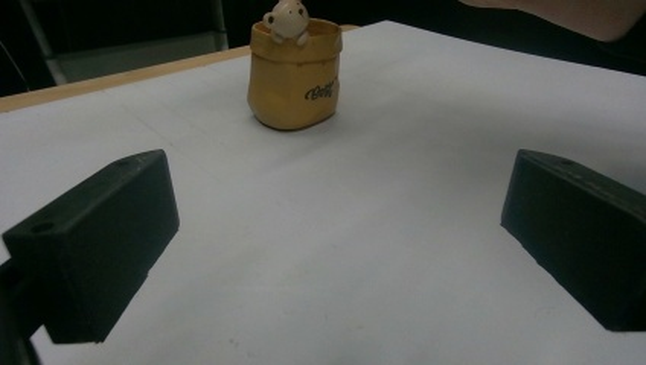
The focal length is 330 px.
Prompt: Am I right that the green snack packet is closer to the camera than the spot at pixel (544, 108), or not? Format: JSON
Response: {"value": null}

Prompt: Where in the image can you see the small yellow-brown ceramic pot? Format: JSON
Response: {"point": [294, 73]}

